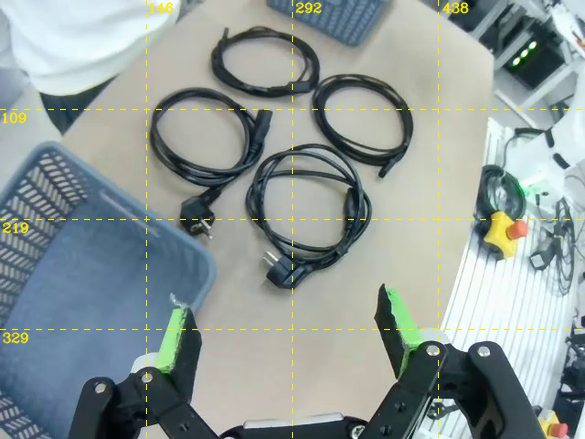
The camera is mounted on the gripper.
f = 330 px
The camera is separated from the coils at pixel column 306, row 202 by 43.2cm.
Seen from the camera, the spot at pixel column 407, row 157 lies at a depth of 49.6cm.
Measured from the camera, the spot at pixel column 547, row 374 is 60.7cm away.
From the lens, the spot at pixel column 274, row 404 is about 34.6cm away.
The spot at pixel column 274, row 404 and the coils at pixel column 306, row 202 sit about 25.5cm from each other.
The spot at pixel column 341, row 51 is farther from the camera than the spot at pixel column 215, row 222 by 14.4cm.
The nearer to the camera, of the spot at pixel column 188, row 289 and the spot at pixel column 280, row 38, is the spot at pixel column 188, row 289.
